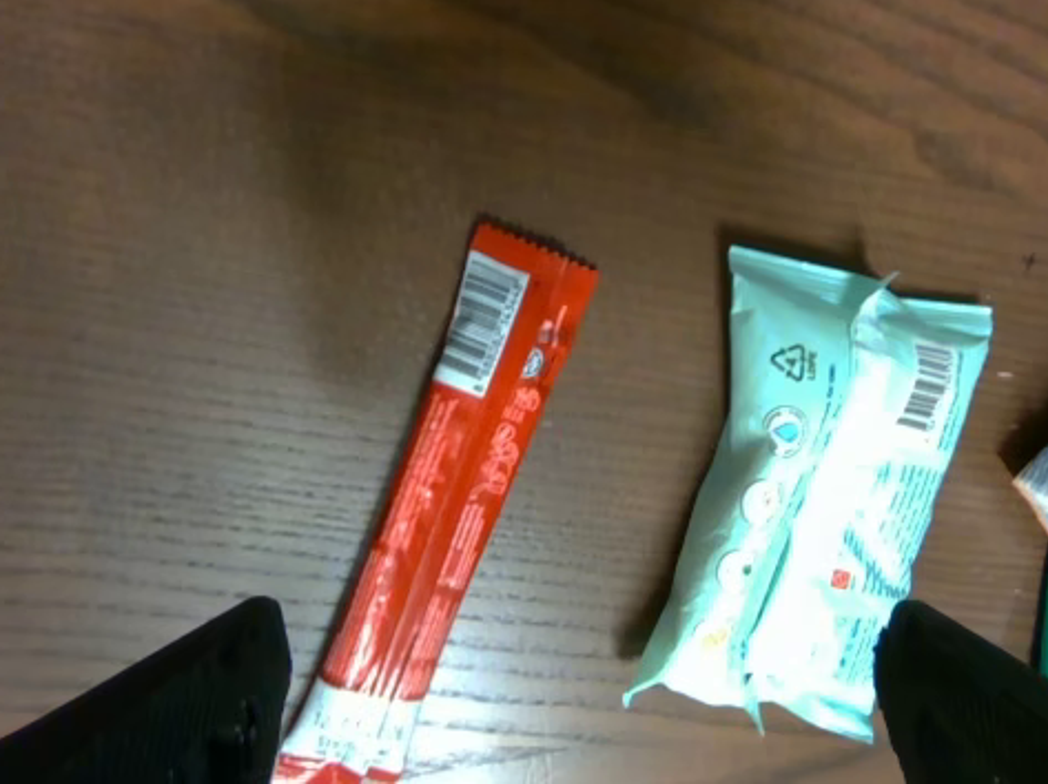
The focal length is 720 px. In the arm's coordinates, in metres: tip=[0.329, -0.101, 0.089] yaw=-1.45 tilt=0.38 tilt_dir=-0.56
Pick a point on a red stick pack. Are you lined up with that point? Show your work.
Red stick pack: at (524, 289)
Spot straight below the gripper: (484, 461)
Error right in the image ≈ 0.009 m
Error up in the image ≈ 0.044 m
Image right, in the arm's axes = (cos(yaw), sin(yaw)) = (cos(-1.45), sin(-1.45)) = (0.121, -0.993)
Image up, in the arm's axes = (-sin(yaw), cos(yaw)) = (0.993, 0.121)
Move = error right · image right + error up · image up = 0.009 · (0.121, -0.993) + 0.044 · (0.993, 0.121) = (0.045, -0.004) m
Goal = tip + move = (0.329, -0.101) + (0.045, -0.004) = (0.374, -0.105) m
Length of the move = √(0.045² + (-0.004)²) = 0.045 m
Lined up (within 0.02 m)? 0.045 ≥ 0.02, so no
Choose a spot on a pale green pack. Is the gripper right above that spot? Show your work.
Pale green pack: at (854, 370)
Spot straight below the gripper: (484, 461)
Error right in the image ≈ 0.091 m
Error up in the image ≈ 0.024 m
Image right, in the arm's axes = (cos(yaw), sin(yaw)) = (cos(-1.45), sin(-1.45)) = (0.121, -0.993)
Image up, in the arm's axes = (-sin(yaw), cos(yaw)) = (0.993, 0.121)
Move = error right · image right + error up · image up = 0.091 · (0.121, -0.993) + 0.024 · (0.993, 0.121) = (0.035, -0.087) m
Goal = tip + move = (0.329, -0.101) + (0.035, -0.087) = (0.364, -0.188) m
Length of the move = √(0.035² + (-0.087)²) = 0.094 m
Lined up (within 0.02 m)? 0.094 ≥ 0.02, so no
